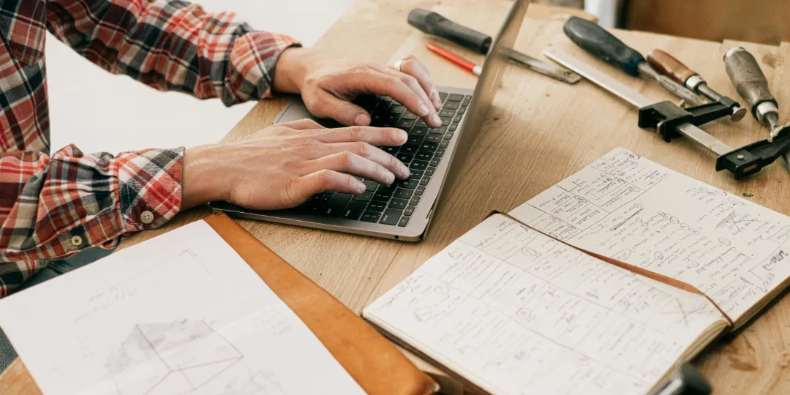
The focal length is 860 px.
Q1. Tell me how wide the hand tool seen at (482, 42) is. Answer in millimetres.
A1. 27

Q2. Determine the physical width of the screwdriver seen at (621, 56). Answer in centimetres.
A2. 3

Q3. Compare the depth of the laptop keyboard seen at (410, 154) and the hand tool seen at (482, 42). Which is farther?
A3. hand tool

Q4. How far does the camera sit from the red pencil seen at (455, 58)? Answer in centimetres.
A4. 116

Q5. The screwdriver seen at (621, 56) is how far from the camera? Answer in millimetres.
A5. 1094

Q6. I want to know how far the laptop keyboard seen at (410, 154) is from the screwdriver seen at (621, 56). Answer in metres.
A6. 0.33

